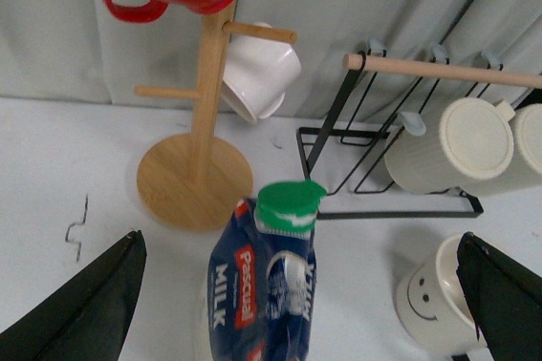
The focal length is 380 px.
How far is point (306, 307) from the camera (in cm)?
17.1
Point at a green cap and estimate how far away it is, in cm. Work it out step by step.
Position in the image: (289, 203)
Edge pixels: (256, 206), (317, 206)
Span in pixels = 317 - 256 = 61 px
Physical span ≈ 2.9 cm
Depth = focal length × physical span / span in pixels = 380 × 2.9 / 61 = 18.1 cm
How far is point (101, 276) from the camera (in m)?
0.078
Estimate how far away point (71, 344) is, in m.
0.068
